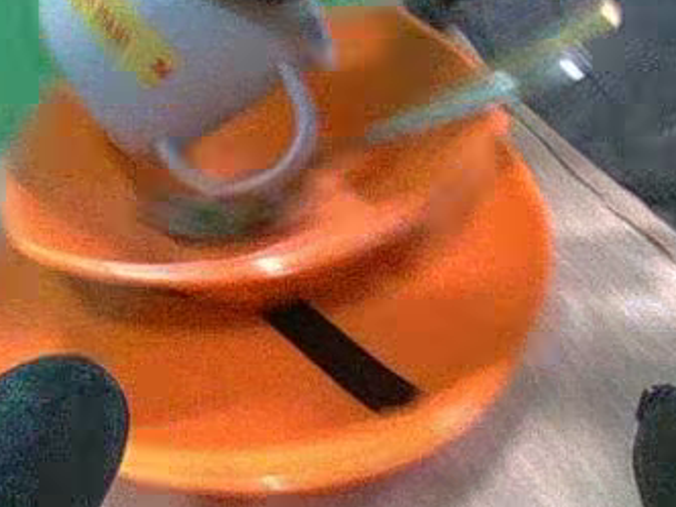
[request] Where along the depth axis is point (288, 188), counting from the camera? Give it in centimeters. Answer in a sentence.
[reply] The camera sees point (288, 188) at a depth of 31.9 cm.
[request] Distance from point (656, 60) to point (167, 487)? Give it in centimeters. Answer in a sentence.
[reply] Point (656, 60) lies at a distance from point (167, 487) of about 57.2 cm.
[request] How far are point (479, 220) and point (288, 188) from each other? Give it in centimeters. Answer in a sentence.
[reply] The segment joining point (479, 220) and point (288, 188) has a length of 7.3 cm.
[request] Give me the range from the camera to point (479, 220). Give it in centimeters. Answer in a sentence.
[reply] From the lens, point (479, 220) is about 31.4 cm away.
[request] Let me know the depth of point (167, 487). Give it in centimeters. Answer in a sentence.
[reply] The depth at point (167, 487) is 23.2 cm.
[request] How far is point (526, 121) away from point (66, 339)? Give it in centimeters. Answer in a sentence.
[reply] The distance of point (526, 121) from point (66, 339) is about 21.9 cm.
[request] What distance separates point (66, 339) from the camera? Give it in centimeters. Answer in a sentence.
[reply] Point (66, 339) appears at a camera distance of 28.9 cm.
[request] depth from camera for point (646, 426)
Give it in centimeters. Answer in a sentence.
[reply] Point (646, 426) is at a depth of 9.9 cm.
